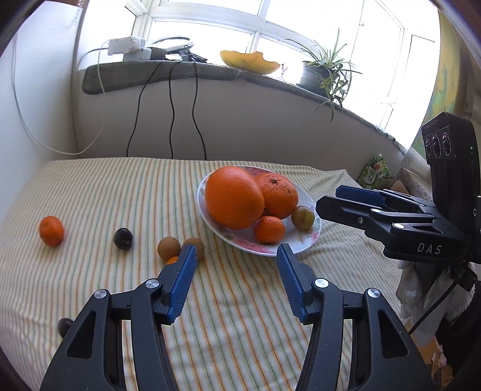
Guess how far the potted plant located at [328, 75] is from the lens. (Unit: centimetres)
41.9 cm
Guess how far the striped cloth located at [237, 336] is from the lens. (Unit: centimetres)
13.6 cm
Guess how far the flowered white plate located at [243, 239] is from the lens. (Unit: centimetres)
21.1 cm
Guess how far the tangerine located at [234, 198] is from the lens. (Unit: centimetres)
18.7 cm
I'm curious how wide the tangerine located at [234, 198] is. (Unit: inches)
2.4 in
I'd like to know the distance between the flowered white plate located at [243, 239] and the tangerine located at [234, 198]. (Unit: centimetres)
5.4 cm
